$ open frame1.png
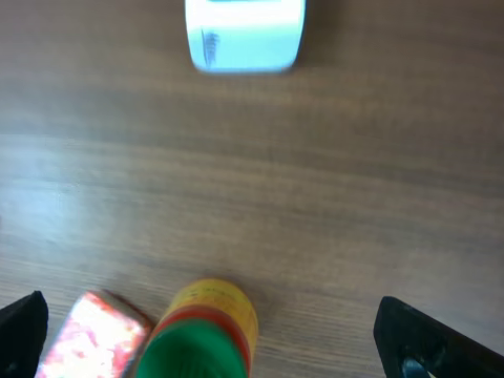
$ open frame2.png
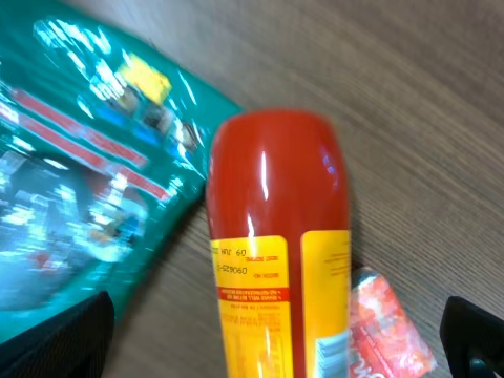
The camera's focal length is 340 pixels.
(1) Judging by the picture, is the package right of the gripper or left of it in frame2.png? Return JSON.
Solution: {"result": "left"}
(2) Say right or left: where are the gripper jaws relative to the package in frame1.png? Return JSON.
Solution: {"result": "right"}
